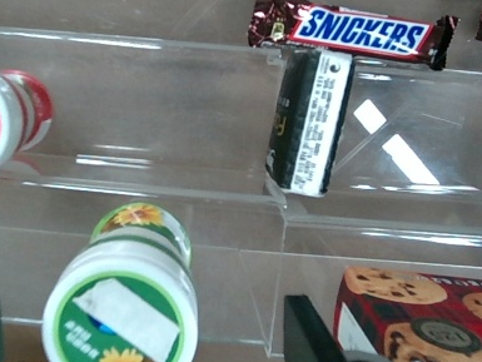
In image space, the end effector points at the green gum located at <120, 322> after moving down.
